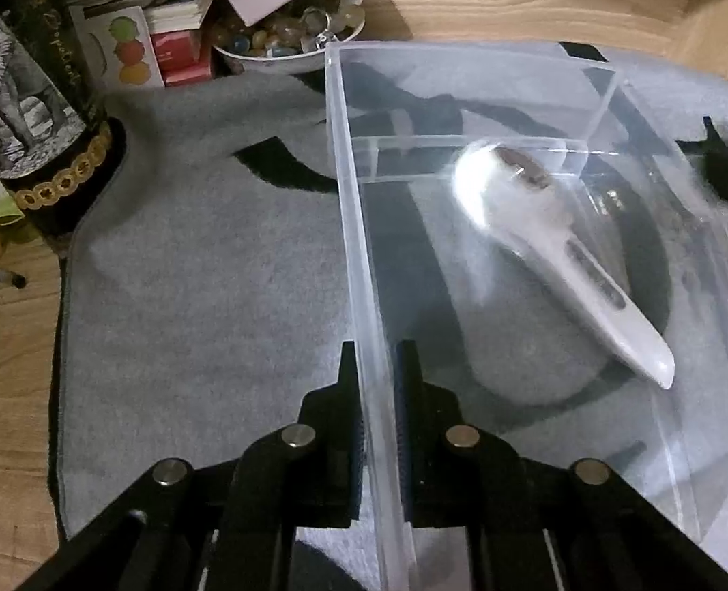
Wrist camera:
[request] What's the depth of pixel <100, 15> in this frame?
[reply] approximately 5.9 inches
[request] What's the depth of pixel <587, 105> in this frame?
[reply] approximately 7.6 inches
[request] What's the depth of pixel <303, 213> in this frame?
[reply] approximately 8.1 inches
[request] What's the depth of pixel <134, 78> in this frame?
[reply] approximately 7.6 inches
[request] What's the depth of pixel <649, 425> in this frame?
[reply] approximately 6.3 inches
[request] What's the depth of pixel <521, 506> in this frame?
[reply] approximately 2.4 inches
